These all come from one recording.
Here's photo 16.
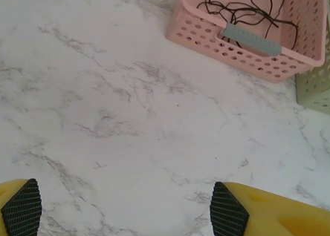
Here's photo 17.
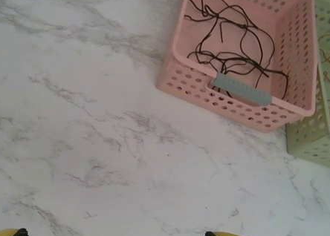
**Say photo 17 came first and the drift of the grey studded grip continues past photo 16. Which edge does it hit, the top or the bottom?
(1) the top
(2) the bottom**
(1)

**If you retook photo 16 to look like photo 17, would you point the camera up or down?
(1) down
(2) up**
(2)

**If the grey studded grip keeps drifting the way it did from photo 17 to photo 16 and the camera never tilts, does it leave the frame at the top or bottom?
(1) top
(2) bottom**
(1)

